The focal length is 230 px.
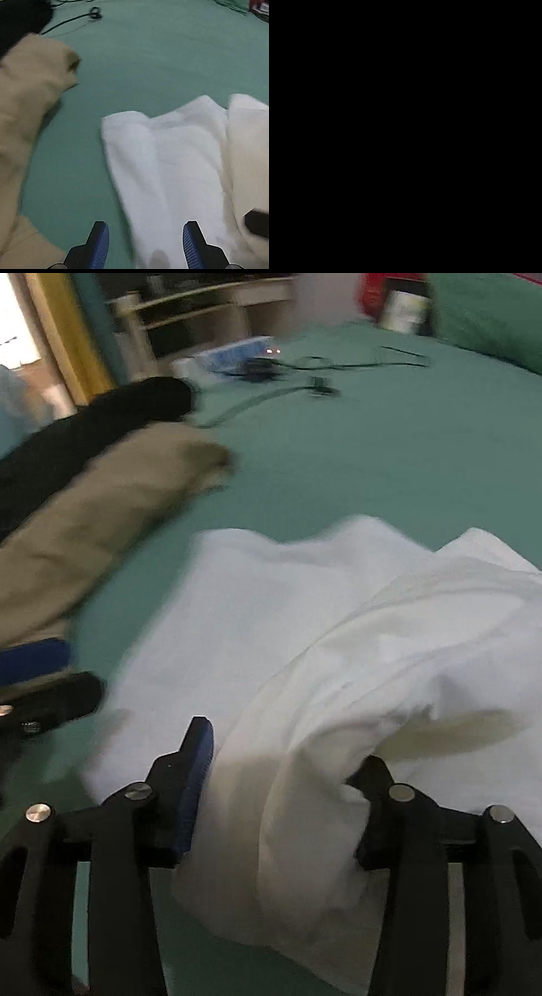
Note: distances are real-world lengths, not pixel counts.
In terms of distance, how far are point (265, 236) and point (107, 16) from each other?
1.686 feet

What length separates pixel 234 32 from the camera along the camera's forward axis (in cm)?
61.5

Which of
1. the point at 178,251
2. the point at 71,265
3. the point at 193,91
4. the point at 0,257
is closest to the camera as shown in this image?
the point at 71,265

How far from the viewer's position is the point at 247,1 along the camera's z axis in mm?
913

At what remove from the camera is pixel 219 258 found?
7.6cm

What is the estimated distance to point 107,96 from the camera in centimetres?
27.0

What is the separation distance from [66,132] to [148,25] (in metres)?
0.36

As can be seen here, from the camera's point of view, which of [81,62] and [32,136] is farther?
[81,62]

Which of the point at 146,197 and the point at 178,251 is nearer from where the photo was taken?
the point at 178,251

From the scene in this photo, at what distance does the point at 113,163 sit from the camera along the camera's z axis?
0.642 feet

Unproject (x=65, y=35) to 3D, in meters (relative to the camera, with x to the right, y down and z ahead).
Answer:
(-0.124, -0.182, 0.374)

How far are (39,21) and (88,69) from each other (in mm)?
98

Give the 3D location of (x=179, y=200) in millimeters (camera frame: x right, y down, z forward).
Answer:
(37, 54, 178)

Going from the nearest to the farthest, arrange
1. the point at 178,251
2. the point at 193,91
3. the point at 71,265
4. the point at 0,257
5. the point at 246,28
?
the point at 71,265 → the point at 0,257 → the point at 178,251 → the point at 193,91 → the point at 246,28

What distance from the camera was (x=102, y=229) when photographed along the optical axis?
101mm

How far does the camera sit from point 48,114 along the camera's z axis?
234 millimetres

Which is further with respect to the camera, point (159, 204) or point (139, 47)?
point (139, 47)

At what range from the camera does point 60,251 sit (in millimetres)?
137

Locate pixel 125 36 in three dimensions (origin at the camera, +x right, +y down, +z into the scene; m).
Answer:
(-0.018, -0.187, 0.405)

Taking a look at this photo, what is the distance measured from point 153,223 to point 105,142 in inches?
3.41

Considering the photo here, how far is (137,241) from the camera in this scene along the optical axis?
152mm

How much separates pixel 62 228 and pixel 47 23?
0.25m

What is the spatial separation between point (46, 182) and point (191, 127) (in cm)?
15.2
